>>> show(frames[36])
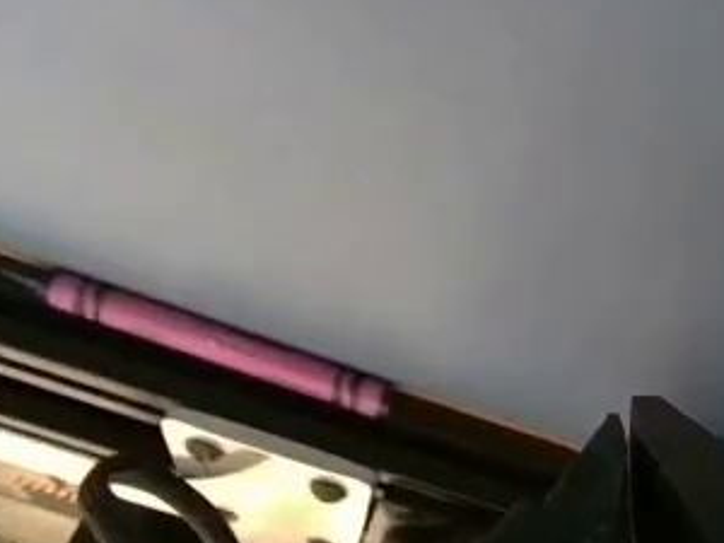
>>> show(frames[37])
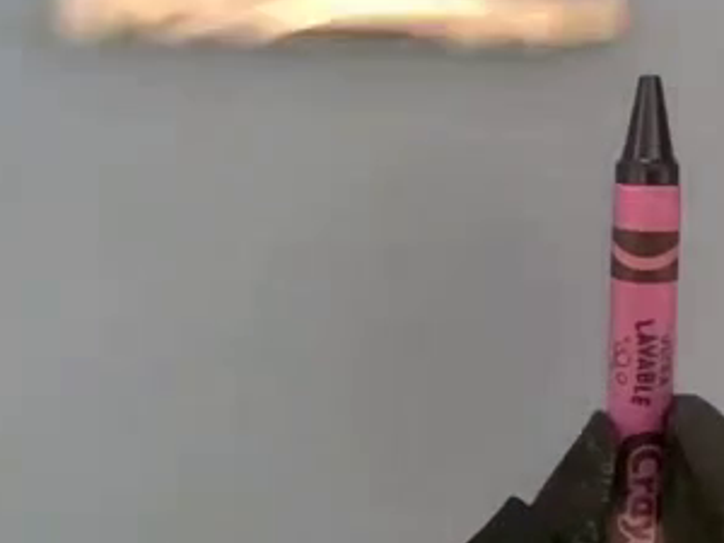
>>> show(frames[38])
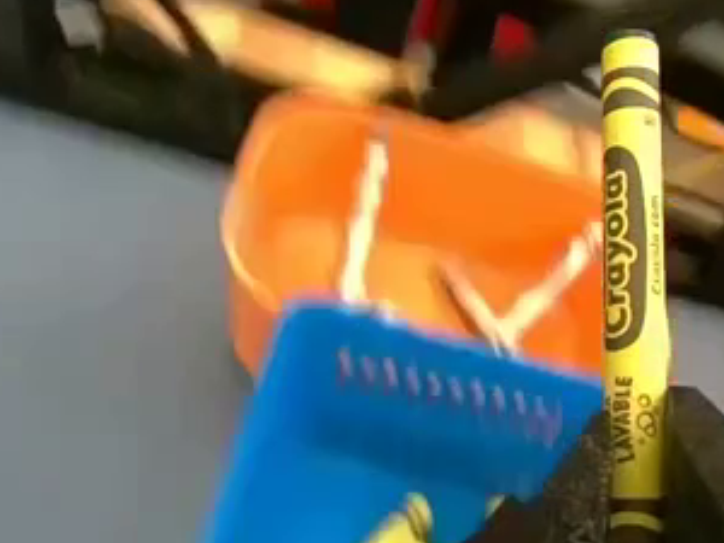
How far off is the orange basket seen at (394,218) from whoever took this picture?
33.4 centimeters

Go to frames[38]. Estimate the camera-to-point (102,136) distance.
37.0 centimeters

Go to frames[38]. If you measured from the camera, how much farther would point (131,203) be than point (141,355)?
5.8 centimeters

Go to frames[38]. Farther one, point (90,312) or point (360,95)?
Point (360,95)

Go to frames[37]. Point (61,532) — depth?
14.6 centimeters

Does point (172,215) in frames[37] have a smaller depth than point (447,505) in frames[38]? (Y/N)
Y

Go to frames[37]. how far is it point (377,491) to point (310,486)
1.2 centimeters

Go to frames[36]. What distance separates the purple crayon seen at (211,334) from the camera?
18.5 centimeters

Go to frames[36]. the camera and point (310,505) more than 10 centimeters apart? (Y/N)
Y

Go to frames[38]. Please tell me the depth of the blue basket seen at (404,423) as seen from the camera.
25.7 centimeters

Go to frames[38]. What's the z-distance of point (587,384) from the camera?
24.2 centimeters

